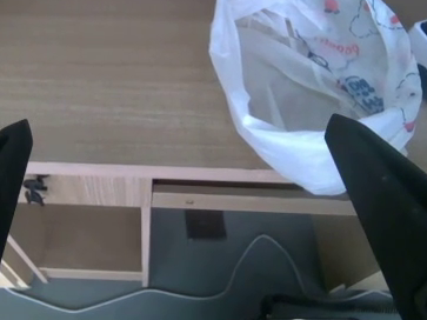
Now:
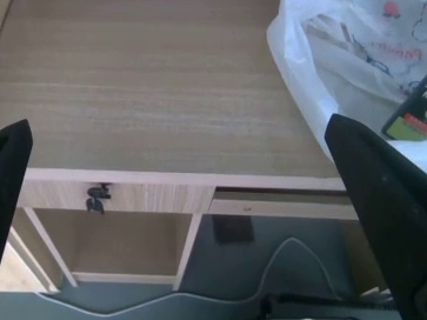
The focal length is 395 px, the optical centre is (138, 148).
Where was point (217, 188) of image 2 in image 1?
[153, 181]
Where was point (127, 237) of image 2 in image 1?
[96, 233]
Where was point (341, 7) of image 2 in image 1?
[285, 2]
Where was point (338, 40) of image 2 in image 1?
[281, 35]
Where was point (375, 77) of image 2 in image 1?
[314, 71]
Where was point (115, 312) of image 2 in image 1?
[84, 308]
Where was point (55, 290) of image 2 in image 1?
[25, 285]
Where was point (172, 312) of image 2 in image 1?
[140, 308]
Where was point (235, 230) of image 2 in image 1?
[207, 226]
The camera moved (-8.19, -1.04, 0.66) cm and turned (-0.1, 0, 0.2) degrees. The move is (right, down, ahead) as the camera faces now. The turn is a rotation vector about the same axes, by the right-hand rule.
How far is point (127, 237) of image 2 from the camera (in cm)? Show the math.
Same point in image 1: (96, 233)
Lens distortion: small
Corrected for the turn = (96, 233) rotated by (0.1, 0, -0.2) degrees = (96, 232)
Parallax in x = 96 - 127 = -31 px
Pixels from centre = 96 - 138 = -42 px
Depth = (focal length * move right - pixels from centre * move ahead) / parallax = (395 * (-8.19) - (-42) * 0.66) / (-31) = (-3235.05 - (-27.72)) / (-31) = -3207.33 / (-31) = 103.5 cm
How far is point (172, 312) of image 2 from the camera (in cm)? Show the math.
Same point in image 1: (140, 308)
Lens distortion: small
Corrected for the turn = (140, 308) rotated by (0.1, 0, -0.2) degrees = (141, 307)
Parallax in x = 141 - 172 = -31 px
Pixels from centre = 141 - 138 = 3 px
Depth = (focal length * move right - pixels from centre * move ahead) / parallax = (395 * (-8.19) - 3 * 0.66) / (-31) = (-3235.05 - 1.98) / (-31) = -3237.03 / (-31) = 104.4 cm
